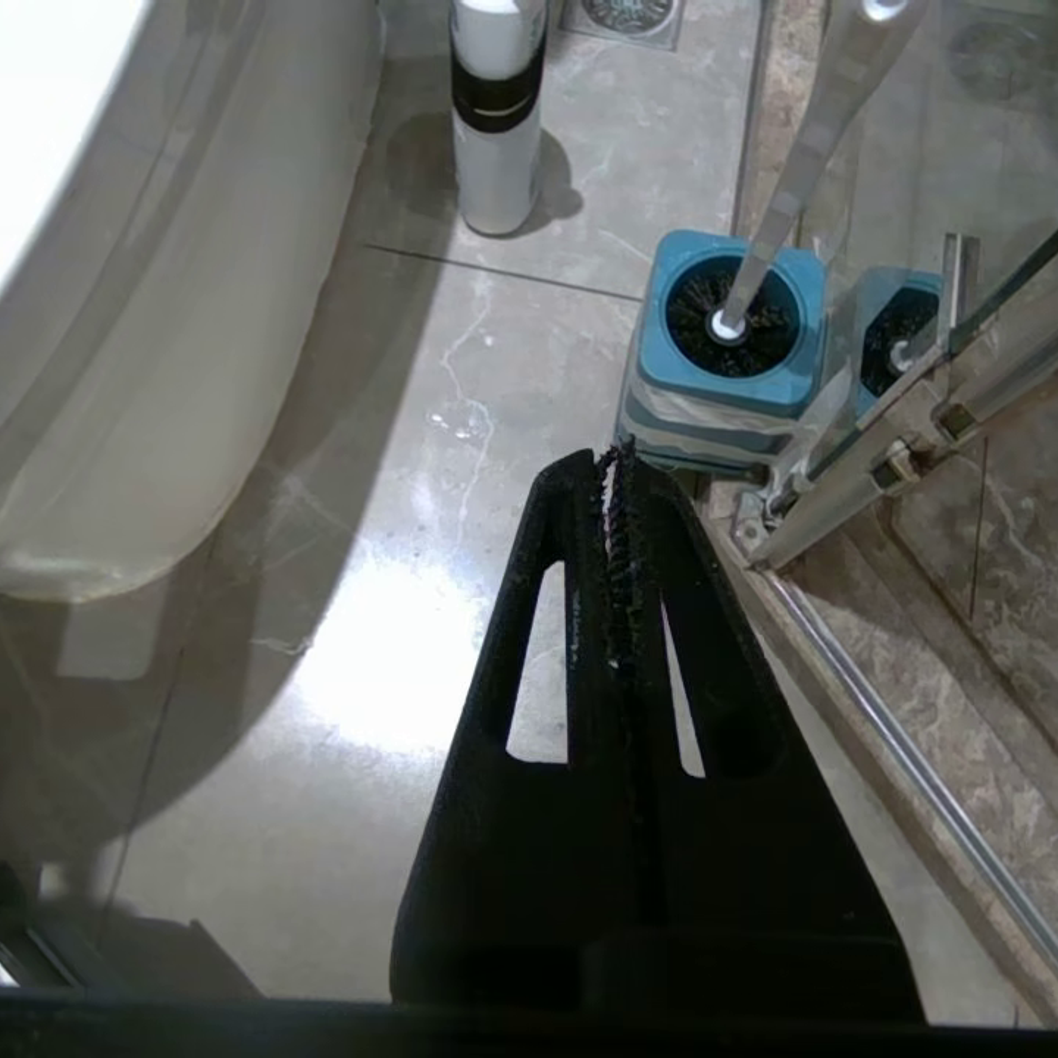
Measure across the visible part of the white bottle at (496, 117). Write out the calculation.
Real size ≈ 5.7 cm
Endpoints: (453, 117), (540, 117)
Size in pixels = 540 - 453 = 87 px
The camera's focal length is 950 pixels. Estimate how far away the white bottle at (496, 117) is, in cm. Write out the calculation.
Distance = focal length × real size / size in pixels = 950 × 5.7 / 87 = 62.2 cm
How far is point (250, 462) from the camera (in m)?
0.690
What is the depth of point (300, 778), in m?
0.651
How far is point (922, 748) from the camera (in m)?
0.615
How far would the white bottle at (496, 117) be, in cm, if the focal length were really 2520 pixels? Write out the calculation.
Distance = focal length × real size / size in pixels = 2520 × 5.7 / 87 = 165.1 cm
